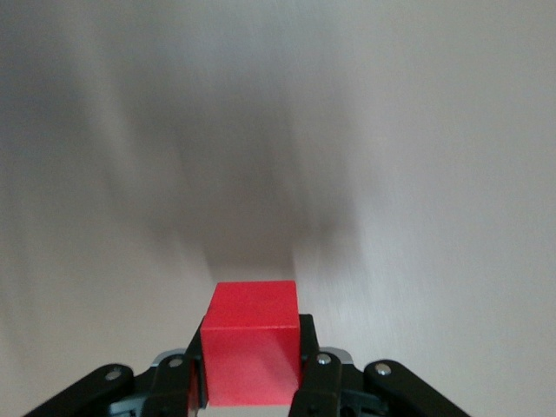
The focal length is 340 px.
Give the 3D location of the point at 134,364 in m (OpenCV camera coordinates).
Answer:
(-0.094, 0.100, 0.216)

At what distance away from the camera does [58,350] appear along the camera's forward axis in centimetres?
21.9

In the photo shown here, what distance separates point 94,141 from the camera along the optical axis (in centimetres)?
20.2

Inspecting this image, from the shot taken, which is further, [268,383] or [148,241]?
[148,241]

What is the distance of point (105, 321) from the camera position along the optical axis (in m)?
0.214

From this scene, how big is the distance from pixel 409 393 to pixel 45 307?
0.736 feet

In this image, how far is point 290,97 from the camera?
0.627ft

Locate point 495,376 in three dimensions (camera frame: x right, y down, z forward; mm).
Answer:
(129, 100, 200)

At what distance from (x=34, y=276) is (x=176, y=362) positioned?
158 millimetres

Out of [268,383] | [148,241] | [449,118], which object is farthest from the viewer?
[148,241]

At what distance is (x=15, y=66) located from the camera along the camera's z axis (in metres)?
0.200

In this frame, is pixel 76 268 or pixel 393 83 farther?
pixel 76 268

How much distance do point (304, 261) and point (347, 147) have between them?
7.1cm

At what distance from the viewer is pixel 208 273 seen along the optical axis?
20.6 cm

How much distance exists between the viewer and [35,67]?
20.0 centimetres

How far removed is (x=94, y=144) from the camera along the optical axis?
20.2cm

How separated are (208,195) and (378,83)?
11.7cm

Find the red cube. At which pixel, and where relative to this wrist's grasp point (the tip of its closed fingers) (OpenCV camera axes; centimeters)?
(253, 348), offset (0.1, -1.1, -4.7)
